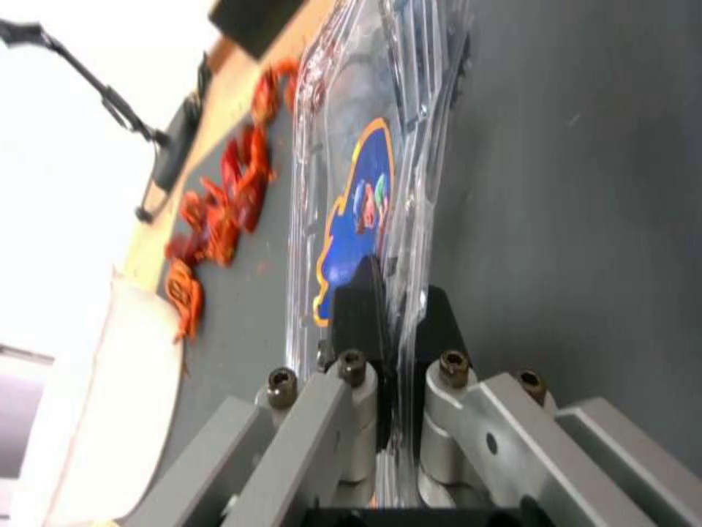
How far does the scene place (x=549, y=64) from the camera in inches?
6.68

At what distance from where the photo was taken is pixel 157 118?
2.825ft

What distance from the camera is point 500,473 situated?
2.97 inches

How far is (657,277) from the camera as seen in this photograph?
0.394ft

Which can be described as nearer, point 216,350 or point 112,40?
point 216,350

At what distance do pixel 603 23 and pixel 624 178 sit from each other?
6.1cm

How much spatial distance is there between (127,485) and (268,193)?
0.258 meters

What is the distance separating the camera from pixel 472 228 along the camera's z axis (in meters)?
0.176

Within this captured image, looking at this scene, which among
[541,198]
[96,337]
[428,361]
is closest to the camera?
[428,361]

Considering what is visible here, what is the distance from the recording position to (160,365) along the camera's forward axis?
1.213 ft

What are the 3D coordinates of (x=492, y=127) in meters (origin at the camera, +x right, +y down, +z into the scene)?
(0.073, -0.054, 0.183)

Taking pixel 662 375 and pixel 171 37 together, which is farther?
pixel 171 37

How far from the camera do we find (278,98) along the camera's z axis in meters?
0.379

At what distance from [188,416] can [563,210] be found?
1.127ft

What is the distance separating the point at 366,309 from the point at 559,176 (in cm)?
10.2

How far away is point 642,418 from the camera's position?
0.114 meters

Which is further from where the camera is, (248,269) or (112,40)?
(112,40)

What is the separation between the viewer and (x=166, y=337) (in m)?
0.386

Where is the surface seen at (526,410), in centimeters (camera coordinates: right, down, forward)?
(3.6, 2.2, 7.3)

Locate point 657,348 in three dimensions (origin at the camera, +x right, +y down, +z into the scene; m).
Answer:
(0.100, 0.020, 0.116)

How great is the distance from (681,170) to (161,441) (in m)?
0.429

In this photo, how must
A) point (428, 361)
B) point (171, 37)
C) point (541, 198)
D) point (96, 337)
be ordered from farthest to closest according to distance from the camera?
point (171, 37) > point (96, 337) > point (541, 198) > point (428, 361)

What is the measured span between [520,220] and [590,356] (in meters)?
0.052
